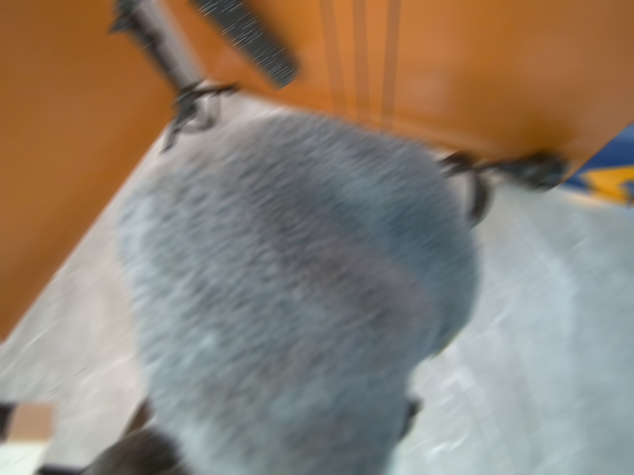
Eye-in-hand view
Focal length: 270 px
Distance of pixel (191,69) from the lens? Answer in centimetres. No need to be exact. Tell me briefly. 50 centimetres.
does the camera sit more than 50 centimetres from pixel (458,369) No.
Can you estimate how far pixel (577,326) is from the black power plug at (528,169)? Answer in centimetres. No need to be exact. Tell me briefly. That's roughly 14 centimetres.
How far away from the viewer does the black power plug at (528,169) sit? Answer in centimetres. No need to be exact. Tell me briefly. 30 centimetres, roughly.
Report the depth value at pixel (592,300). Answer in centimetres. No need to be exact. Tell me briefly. About 28 centimetres.
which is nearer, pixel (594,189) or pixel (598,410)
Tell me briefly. It's pixel (598,410).
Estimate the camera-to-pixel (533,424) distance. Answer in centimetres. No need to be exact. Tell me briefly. 25 centimetres from the camera.
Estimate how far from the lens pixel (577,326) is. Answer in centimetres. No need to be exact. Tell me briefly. About 27 centimetres from the camera.
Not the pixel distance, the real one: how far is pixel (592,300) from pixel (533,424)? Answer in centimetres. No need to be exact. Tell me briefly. My estimate is 12 centimetres.
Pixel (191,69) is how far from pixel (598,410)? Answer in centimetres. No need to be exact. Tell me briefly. Estimated: 69 centimetres.
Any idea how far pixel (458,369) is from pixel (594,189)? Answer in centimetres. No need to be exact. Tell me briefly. Close to 23 centimetres.
